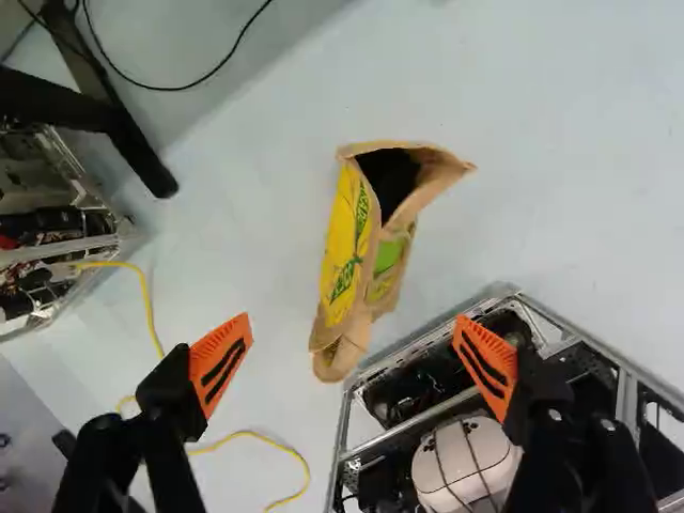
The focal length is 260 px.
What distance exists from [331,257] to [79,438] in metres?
0.58

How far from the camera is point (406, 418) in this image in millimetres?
679

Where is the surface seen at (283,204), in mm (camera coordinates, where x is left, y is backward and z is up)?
(190, -712, 175)

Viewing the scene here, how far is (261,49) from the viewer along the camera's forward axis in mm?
619

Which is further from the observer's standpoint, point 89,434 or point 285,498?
point 285,498

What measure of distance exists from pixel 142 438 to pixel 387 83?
0.75 metres

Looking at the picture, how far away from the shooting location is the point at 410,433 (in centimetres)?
47.9

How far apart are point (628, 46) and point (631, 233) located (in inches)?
17.83

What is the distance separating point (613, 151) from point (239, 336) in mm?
921

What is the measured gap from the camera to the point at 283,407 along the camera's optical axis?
2.931 feet

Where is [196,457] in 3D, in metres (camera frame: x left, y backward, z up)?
(0.612, -0.990, -0.746)

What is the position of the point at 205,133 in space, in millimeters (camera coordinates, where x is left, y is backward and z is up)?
(392, -678, 361)

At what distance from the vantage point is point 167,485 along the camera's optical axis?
0.265ft

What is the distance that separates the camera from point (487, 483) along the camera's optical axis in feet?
1.04

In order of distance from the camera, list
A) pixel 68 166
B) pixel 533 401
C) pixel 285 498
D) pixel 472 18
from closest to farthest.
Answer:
pixel 533 401 → pixel 472 18 → pixel 68 166 → pixel 285 498

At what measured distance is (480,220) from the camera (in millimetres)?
687

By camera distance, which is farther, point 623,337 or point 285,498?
point 285,498

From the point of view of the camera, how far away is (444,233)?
27.66 inches

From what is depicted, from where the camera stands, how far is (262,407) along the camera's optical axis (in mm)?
903

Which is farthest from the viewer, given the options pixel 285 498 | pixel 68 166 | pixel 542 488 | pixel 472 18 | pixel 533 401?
pixel 285 498

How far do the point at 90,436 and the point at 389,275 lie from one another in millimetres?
612

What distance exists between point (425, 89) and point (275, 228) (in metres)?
0.53

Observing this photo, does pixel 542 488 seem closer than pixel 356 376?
Yes
